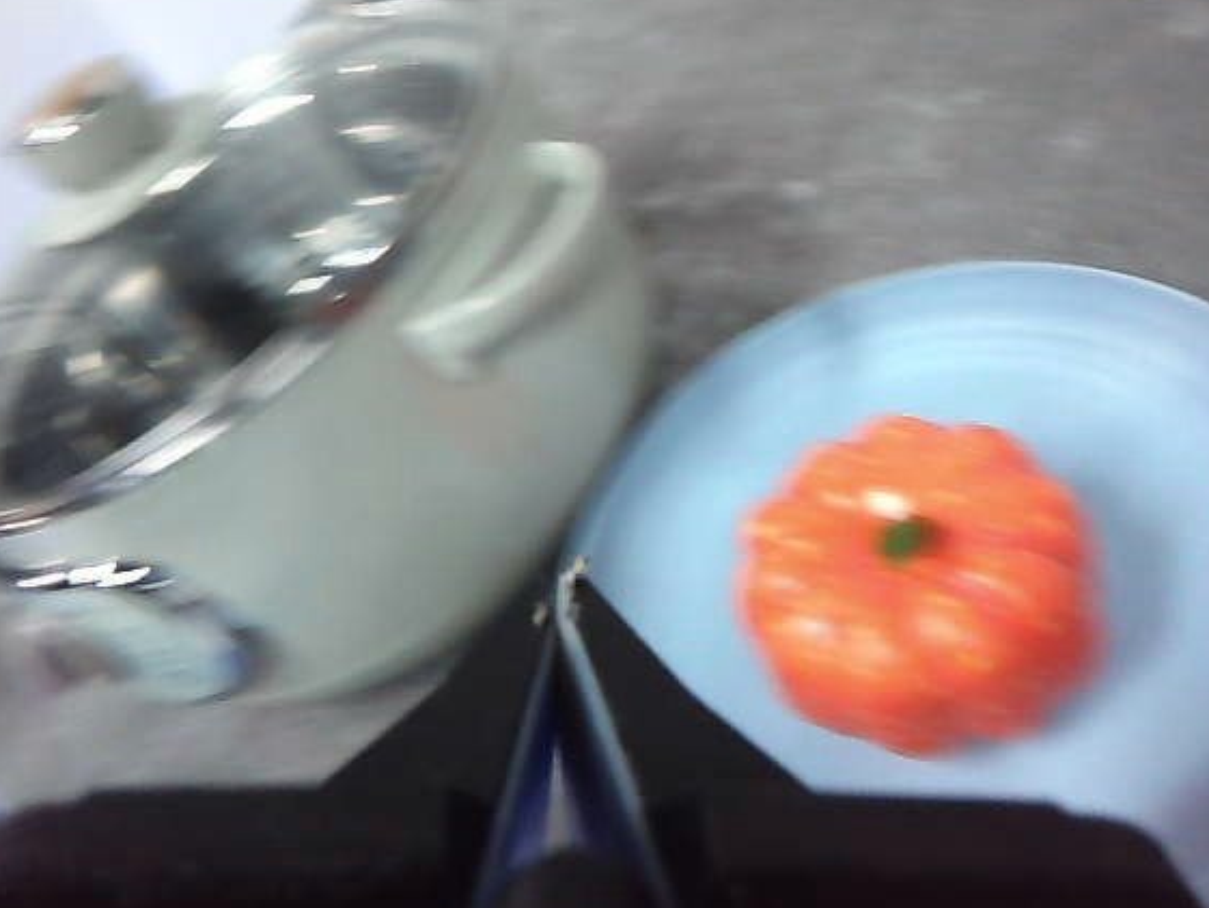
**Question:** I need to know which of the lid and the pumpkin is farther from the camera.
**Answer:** lid

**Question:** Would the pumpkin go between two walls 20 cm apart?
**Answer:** Yes.

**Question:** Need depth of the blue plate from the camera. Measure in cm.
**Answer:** 27.7

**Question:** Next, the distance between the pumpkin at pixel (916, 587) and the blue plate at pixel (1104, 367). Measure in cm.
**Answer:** 11.3

